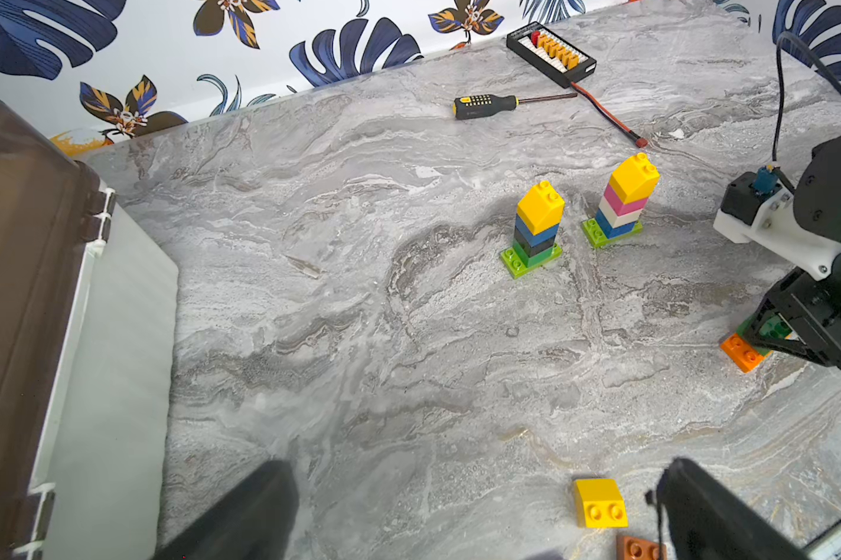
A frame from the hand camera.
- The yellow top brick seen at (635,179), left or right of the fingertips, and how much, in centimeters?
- Right: 15.7cm.
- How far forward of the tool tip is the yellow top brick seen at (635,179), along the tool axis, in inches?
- 12.8in.
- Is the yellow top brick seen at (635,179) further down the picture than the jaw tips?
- No.
